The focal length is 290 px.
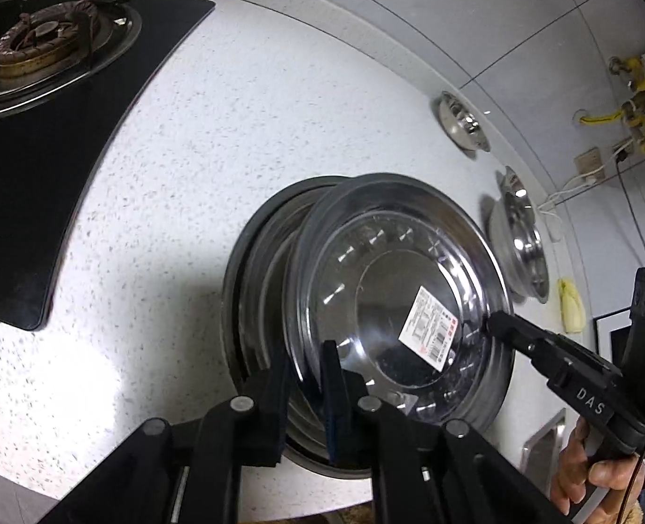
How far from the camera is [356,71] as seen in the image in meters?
0.340

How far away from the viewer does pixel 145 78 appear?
173mm

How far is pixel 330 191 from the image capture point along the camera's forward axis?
0.490ft

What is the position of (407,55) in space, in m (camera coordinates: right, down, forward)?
(0.143, -0.339, 0.372)

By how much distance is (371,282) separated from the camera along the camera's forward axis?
178 millimetres

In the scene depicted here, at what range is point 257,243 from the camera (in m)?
0.156

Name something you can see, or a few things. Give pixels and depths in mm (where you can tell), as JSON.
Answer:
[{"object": "steel plate", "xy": [404, 295], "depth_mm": 185}, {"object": "burner", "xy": [43, 45]}, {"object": "counter", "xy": [198, 154], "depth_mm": 183}, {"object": "black gas hob", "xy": [43, 111]}, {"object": "white barcode label", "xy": [430, 328], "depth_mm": 186}]

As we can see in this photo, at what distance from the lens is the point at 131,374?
12.3 cm

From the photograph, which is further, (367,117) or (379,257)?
(367,117)

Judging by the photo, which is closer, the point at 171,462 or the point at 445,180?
the point at 171,462

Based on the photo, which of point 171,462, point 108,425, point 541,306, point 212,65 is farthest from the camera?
point 541,306

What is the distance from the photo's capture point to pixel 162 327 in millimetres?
141

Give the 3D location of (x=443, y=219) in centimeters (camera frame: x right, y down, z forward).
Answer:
(8.9, -3.2, 19.9)

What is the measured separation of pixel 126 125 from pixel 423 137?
0.360 metres

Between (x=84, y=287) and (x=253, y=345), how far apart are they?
0.104 metres

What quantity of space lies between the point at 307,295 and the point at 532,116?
2.148 feet

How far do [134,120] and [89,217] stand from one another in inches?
3.28

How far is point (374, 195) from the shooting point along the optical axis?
0.569 feet
